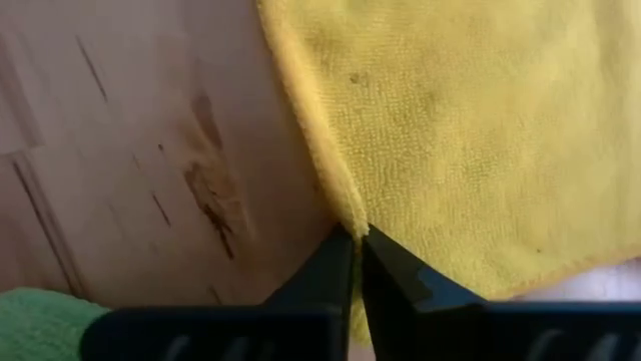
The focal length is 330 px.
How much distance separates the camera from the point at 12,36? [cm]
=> 7.9 centimetres.
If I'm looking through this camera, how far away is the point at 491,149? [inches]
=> 4.6 inches.
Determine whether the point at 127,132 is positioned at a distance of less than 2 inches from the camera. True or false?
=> False.
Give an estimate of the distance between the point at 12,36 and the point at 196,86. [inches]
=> 1.7 inches.
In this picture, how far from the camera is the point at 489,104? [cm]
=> 11.7 centimetres.
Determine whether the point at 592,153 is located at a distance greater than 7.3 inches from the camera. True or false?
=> False.
